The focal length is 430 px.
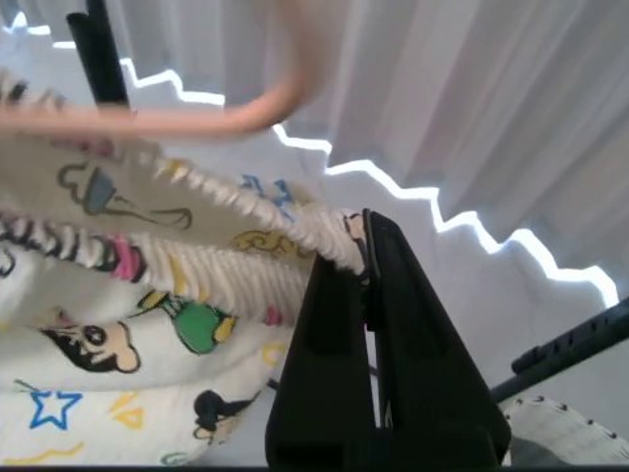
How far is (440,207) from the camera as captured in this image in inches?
52.71

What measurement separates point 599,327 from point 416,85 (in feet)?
2.46

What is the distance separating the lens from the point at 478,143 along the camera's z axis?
110.1cm

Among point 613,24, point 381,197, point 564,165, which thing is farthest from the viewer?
point 381,197

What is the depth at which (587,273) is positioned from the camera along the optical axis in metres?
1.26

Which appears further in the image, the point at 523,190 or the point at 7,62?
the point at 7,62

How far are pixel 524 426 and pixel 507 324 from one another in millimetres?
527

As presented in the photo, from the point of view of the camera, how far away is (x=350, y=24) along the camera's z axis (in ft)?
3.37

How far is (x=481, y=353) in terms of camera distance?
3.726 feet

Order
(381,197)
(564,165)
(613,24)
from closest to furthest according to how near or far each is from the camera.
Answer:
(613,24)
(564,165)
(381,197)

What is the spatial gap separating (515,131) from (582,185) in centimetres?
22.0

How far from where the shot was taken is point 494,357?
1142 mm

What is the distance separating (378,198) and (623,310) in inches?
36.33

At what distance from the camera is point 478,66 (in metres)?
0.93

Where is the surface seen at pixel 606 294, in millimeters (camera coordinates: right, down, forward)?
(884, 176, 1258)

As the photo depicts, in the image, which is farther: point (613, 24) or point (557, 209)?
point (557, 209)

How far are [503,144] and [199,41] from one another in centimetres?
93.5

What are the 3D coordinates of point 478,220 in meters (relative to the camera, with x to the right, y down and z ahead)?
(0.514, -0.048, 1.314)

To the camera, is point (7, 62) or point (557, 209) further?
point (7, 62)

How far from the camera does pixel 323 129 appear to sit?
1363mm

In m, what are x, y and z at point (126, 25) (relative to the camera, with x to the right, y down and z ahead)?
(-0.574, -0.644, 1.303)

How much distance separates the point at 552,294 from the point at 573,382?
25.7 cm

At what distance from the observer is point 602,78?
32.44 inches
